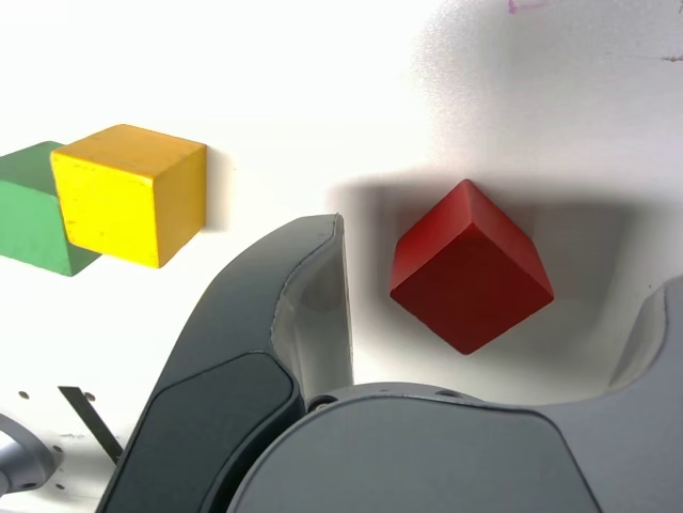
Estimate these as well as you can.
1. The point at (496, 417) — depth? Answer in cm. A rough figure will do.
About 6cm
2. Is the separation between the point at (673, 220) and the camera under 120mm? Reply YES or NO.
NO
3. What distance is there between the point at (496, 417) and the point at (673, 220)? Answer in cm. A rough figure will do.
About 15cm
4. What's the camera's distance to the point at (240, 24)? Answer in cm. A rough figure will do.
About 15cm
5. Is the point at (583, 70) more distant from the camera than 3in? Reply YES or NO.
YES
